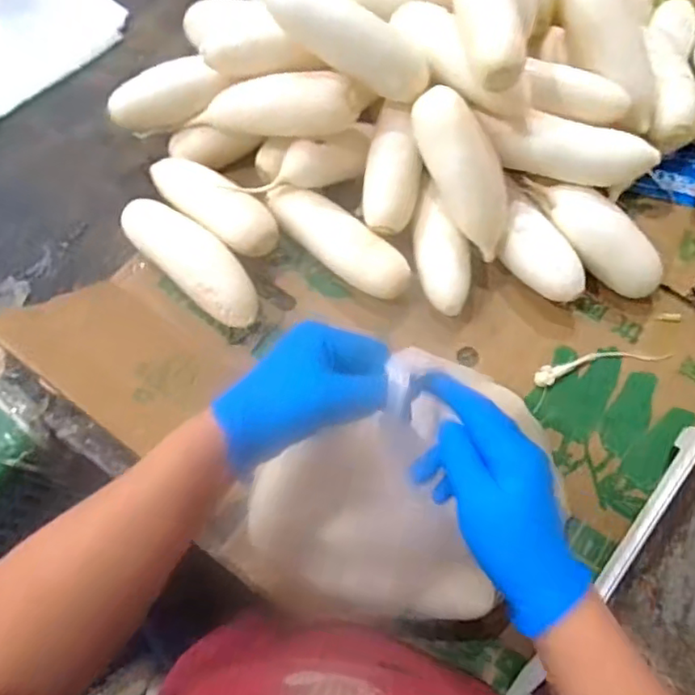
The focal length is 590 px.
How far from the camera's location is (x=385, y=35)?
553 mm

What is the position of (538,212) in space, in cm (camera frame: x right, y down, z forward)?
(20.0, -14.0, 61.9)

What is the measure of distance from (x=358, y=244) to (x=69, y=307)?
28.7 cm

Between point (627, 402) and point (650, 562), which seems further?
point (627, 402)

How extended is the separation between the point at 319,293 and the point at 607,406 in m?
0.33

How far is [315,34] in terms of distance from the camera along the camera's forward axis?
1.816ft

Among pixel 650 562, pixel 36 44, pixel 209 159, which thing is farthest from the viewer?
pixel 36 44

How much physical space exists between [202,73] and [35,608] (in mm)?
536

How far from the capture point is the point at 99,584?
33.1 centimetres

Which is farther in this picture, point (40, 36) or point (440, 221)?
point (40, 36)

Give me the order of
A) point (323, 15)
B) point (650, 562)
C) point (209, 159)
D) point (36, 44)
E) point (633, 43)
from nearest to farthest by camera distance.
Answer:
point (650, 562) < point (323, 15) < point (633, 43) < point (209, 159) < point (36, 44)

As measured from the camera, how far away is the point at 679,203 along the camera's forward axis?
26.39 inches

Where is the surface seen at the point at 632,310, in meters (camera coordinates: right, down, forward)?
(0.313, -0.040, 0.638)

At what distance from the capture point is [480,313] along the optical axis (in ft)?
2.12

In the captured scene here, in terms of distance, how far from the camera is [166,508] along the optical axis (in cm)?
35.7

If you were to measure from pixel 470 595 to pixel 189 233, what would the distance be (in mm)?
442

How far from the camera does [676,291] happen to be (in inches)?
25.10

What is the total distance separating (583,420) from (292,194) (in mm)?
390

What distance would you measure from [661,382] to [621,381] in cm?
4.2

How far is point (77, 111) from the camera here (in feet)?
2.55

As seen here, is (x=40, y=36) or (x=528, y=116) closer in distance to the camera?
(x=528, y=116)

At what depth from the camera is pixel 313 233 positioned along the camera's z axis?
2.081 feet

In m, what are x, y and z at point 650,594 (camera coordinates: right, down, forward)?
(0.237, 0.193, 0.438)
